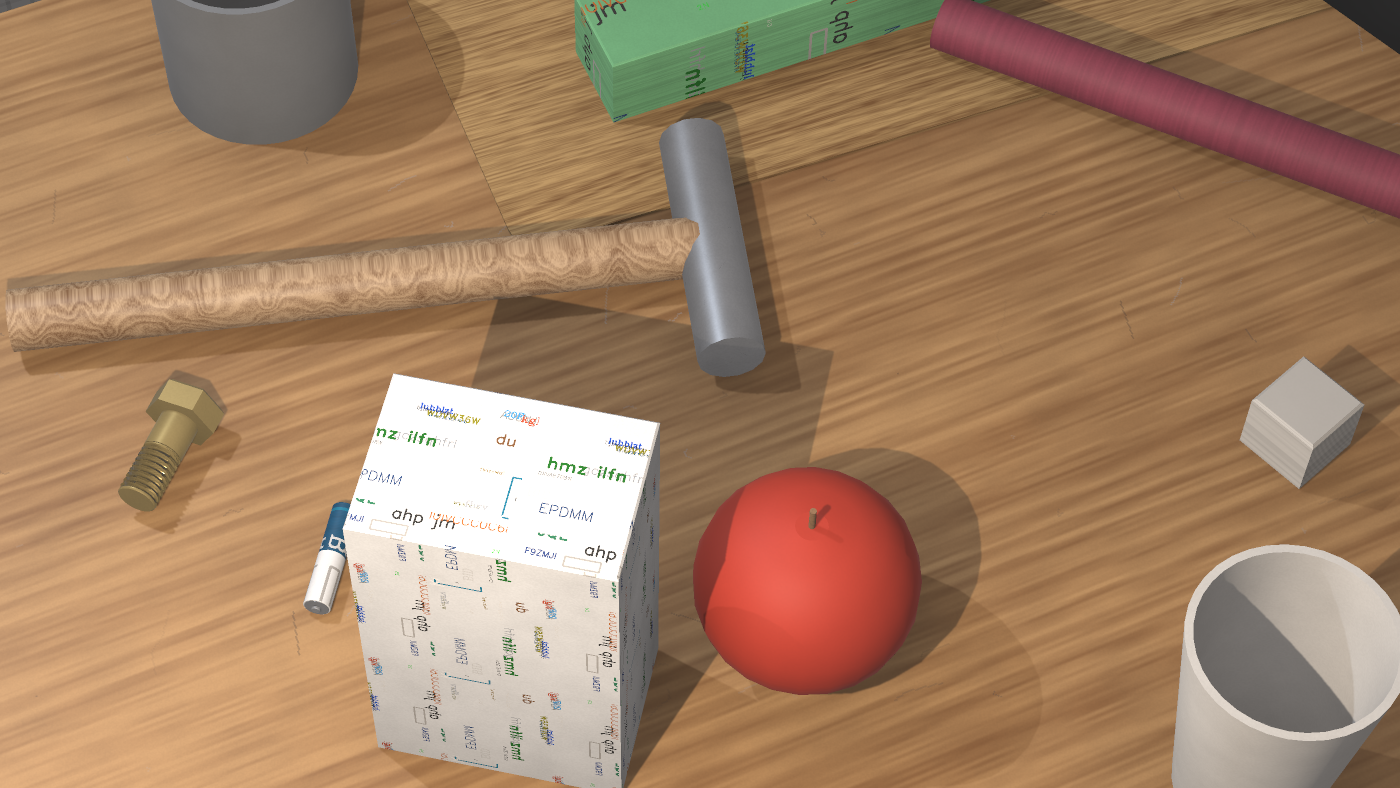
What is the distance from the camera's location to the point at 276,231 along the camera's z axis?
1204mm

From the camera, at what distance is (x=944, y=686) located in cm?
109.2

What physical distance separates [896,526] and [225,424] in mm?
275

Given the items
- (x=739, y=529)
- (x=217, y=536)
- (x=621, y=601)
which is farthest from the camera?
(x=217, y=536)

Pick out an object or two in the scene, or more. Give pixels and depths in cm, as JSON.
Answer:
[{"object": "battery", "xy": [328, 563], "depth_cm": 110.5}, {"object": "hammer", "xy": [447, 274], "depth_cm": 116.3}]

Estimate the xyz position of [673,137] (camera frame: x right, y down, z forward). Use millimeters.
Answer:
(-11, -104, 1202)

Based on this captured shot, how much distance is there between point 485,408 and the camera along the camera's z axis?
97.2 cm

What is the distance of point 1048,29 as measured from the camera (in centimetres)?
123.7

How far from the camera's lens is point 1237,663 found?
1.054 metres

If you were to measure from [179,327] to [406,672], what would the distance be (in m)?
0.211

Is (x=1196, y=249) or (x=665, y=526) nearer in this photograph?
(x=665, y=526)

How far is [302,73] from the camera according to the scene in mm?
1201

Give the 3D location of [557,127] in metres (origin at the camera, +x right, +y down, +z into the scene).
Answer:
(-0.060, -0.111, 1.234)

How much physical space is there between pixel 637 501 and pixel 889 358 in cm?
24.5

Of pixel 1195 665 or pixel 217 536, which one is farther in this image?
pixel 217 536

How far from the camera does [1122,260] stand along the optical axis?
1.202 metres

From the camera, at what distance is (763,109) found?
4.073ft

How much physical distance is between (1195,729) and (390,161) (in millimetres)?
425
